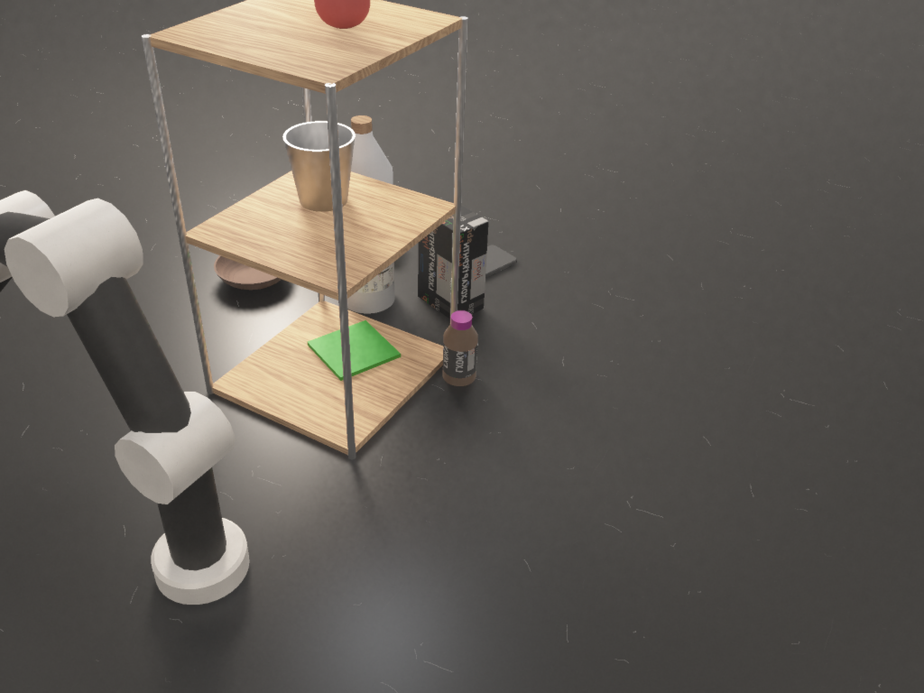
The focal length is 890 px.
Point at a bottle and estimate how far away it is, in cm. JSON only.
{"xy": [460, 350], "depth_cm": 126.0}
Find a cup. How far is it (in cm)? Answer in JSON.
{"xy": [318, 163], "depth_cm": 112.1}
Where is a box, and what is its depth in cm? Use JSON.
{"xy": [441, 264], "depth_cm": 139.1}
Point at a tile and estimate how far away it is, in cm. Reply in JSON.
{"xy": [362, 349], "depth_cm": 133.4}
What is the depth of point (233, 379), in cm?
127.9
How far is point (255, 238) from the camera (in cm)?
111.4
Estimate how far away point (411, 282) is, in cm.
151.4
